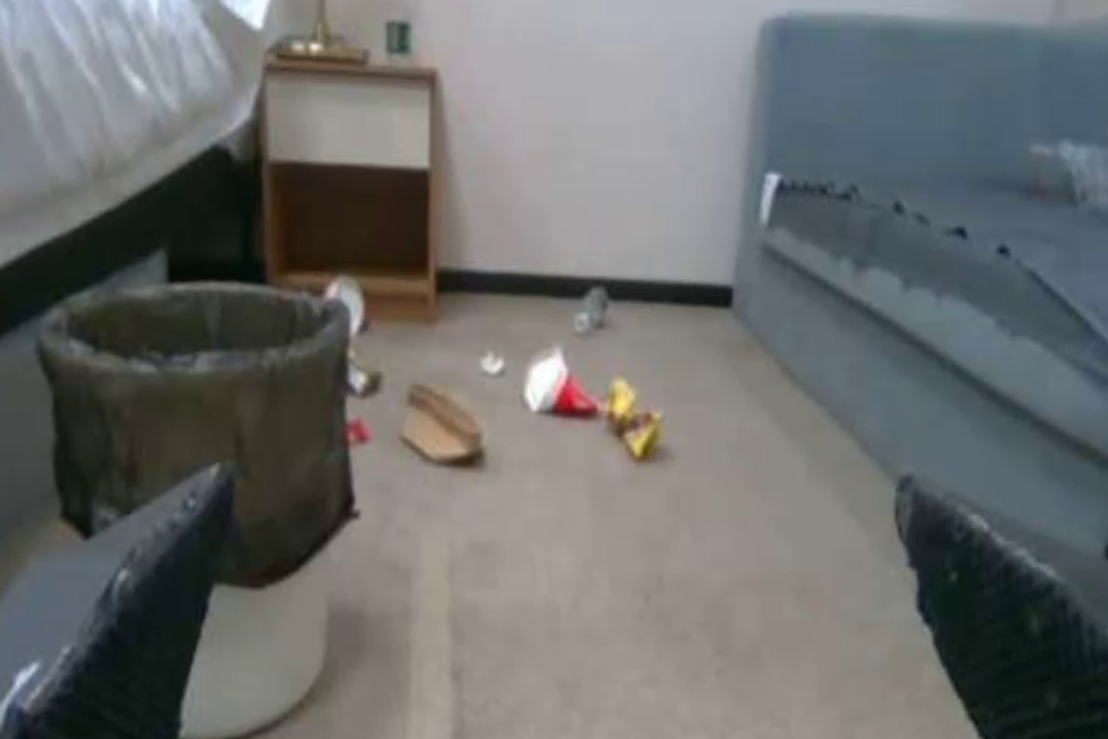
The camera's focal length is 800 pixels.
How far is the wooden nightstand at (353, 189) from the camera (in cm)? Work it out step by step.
Physical size ~ 39.6 cm
Edge pixels: (263, 189), (435, 190)
Size in the image = sqrt((435 - 263)**2 + (190 - 189)**2) = 172 px
Depth = focal length * physical size / size in the image = 800 * 39.6 / 172 = 184.2 cm
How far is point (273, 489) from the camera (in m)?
0.614
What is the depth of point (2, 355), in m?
0.935
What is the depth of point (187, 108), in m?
1.298
